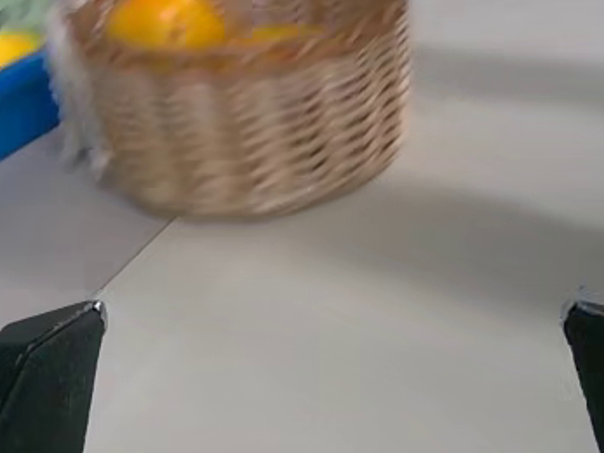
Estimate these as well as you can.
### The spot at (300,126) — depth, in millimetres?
372

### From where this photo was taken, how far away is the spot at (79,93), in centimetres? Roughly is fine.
40

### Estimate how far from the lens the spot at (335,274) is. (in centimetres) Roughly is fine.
36

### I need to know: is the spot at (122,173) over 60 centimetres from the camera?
Nope

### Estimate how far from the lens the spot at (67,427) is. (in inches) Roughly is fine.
3

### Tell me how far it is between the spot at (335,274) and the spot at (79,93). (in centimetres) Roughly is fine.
18

